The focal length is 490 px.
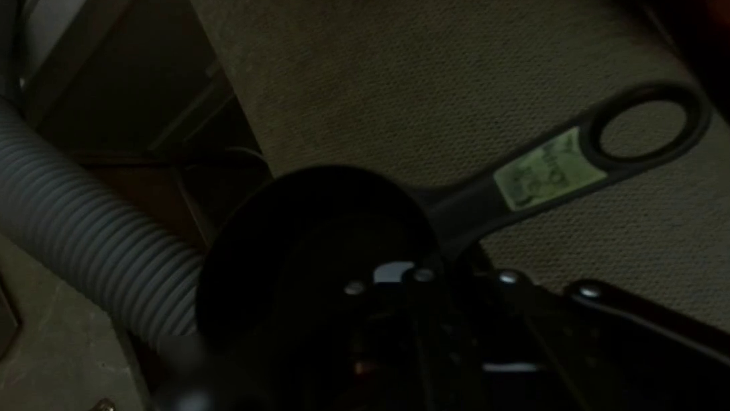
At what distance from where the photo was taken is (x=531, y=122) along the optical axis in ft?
0.864

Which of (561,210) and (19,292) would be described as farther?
(19,292)

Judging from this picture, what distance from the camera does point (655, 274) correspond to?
0.248m

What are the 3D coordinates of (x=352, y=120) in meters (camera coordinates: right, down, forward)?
(-0.008, -0.051, 0.296)

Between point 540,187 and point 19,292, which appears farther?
point 19,292

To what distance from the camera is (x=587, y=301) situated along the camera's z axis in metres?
0.118

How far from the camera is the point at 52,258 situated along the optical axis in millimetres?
555

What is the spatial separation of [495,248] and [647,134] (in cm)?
9.2

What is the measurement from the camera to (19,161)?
1.876 ft

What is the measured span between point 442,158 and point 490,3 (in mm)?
91

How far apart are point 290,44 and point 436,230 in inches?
8.09

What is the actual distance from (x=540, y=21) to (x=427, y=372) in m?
0.247

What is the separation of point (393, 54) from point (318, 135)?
68 millimetres

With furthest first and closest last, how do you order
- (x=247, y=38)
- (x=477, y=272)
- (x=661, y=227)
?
(x=247, y=38)
(x=661, y=227)
(x=477, y=272)

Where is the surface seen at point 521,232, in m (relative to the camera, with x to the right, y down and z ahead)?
(0.081, 0.014, 0.258)

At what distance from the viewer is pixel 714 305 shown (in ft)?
0.814

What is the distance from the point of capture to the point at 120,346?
0.643m

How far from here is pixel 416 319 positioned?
10.2cm

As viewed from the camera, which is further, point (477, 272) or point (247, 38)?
point (247, 38)

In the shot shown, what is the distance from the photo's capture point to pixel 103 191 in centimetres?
58.9

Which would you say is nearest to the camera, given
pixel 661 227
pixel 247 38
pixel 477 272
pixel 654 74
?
pixel 477 272

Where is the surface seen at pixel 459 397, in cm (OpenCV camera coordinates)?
(1.5, 3.0, 7.8)

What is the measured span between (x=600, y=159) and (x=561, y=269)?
0.436 feet
